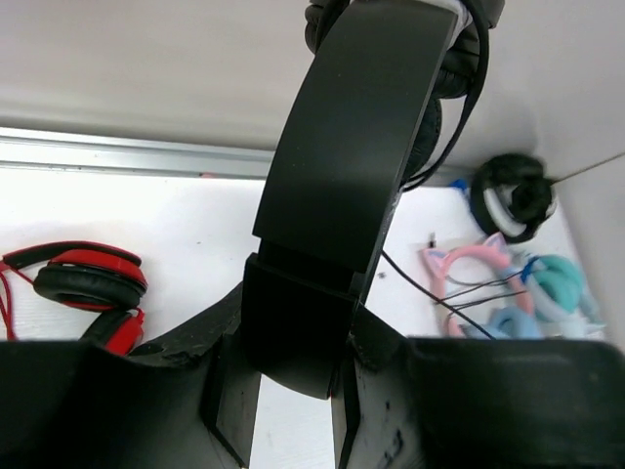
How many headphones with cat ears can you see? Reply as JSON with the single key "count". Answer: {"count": 1}
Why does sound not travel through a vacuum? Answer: Sound needs particles to carry its vibrations, and a vacuum has almost none.
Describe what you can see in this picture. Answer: A black gripper holds a large black headset by its wide band above a white surface, with several other headphones lying around it.
camera to the spot at <36, 236> distance pls Answer: 38.3cm
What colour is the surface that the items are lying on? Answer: White
